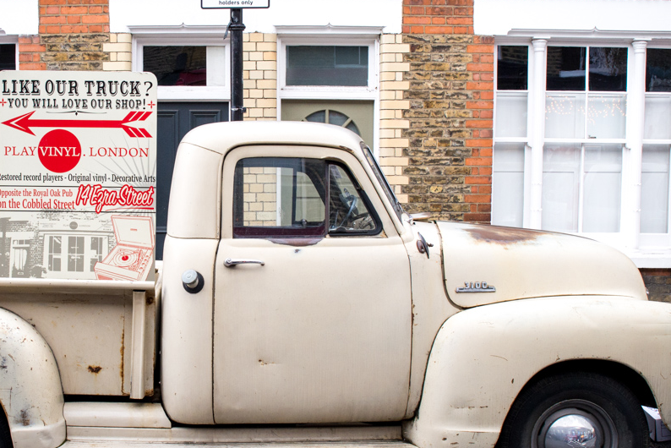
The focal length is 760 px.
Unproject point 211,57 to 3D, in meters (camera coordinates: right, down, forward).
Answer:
(-1.22, -1.62, 7.38)

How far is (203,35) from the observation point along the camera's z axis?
287 inches

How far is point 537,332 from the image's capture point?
380 cm

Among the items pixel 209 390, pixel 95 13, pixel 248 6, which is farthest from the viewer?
pixel 95 13

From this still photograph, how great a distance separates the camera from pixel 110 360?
361 centimetres

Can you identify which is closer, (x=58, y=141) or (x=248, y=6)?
(x=58, y=141)

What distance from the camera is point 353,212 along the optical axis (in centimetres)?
386

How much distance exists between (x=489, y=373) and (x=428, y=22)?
179 inches

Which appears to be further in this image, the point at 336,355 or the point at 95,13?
the point at 95,13

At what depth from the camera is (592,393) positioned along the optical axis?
155 inches

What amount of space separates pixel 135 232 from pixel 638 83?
19.4 feet

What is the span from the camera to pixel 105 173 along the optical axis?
3683 mm

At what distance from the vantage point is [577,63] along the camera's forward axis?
7.94 meters

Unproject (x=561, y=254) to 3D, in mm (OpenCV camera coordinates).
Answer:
(1162, 163, 4188)

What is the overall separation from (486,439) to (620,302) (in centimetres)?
97

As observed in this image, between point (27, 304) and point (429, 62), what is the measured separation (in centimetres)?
500

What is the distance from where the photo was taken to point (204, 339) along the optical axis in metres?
3.61

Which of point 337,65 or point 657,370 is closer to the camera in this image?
point 657,370

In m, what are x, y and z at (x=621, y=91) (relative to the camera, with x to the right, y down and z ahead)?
(2.79, -1.31, 8.03)

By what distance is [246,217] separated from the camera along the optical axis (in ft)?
12.4

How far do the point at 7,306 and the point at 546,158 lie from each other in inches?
229

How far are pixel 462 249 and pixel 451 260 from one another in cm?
10

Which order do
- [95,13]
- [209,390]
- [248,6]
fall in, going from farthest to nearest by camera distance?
[95,13] > [248,6] > [209,390]
